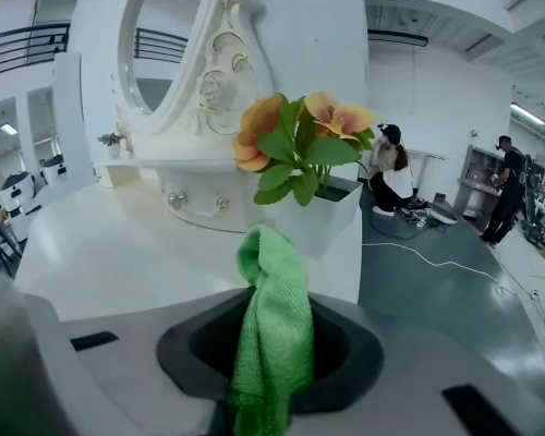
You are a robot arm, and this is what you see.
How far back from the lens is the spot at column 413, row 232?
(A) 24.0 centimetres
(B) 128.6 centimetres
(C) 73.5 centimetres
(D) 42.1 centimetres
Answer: B
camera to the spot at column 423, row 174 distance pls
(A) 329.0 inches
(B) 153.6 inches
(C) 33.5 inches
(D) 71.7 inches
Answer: D
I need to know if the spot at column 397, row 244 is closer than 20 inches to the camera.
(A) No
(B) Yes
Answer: A
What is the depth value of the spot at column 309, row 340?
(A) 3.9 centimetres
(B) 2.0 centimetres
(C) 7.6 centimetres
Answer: C
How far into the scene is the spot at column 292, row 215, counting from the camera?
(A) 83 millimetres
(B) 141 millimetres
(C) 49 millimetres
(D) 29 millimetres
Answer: B
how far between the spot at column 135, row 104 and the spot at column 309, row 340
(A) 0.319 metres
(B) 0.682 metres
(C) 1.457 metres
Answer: B
